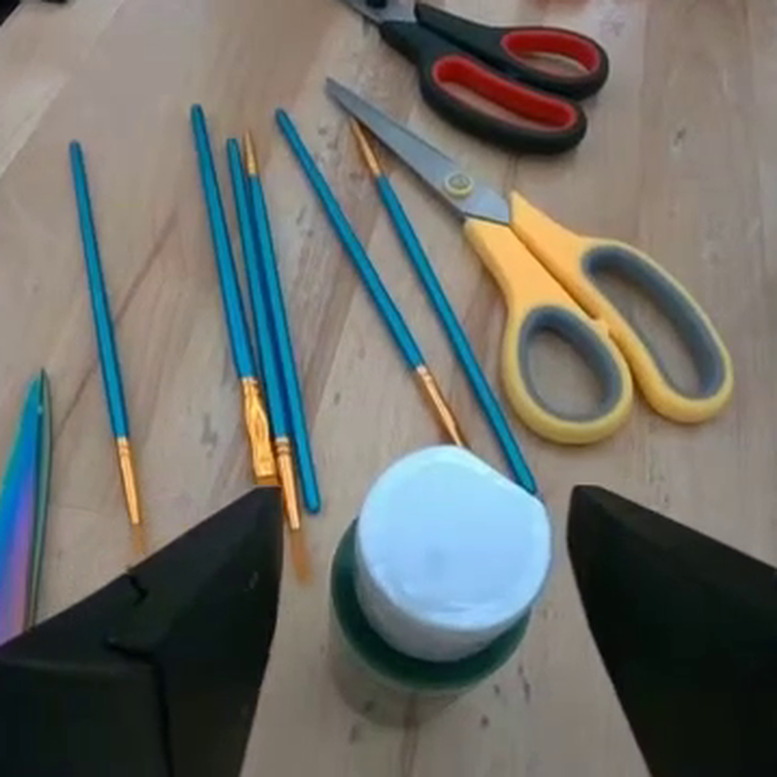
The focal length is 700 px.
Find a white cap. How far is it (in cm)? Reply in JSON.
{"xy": [451, 522], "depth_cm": 9.9}
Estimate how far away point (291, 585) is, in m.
0.190
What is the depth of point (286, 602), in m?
0.188
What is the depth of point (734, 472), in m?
0.212
